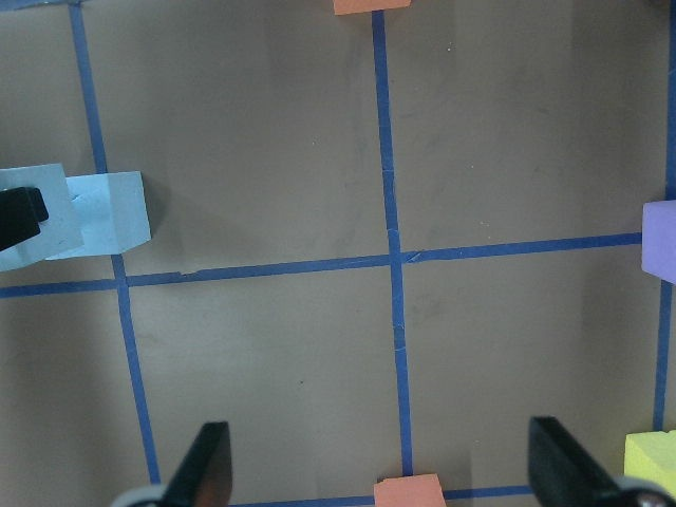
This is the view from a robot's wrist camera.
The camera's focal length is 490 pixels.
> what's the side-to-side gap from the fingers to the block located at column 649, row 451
right 0.261 m
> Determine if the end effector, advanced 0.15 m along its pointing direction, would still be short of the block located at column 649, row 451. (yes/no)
yes
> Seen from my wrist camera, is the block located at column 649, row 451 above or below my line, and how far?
down 0.147 m
